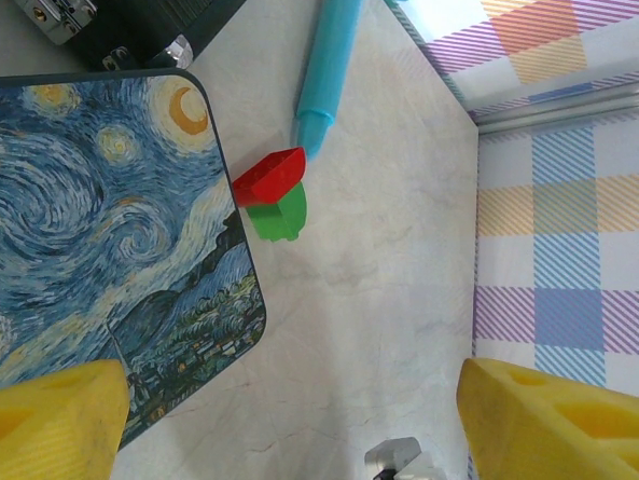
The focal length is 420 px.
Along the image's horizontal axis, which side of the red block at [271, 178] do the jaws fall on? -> right
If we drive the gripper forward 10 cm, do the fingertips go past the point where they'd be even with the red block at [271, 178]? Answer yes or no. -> no
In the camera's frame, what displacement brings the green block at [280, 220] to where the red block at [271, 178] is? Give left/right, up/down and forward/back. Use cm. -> left: 0.6 cm, up: 2.7 cm, back: 1.1 cm
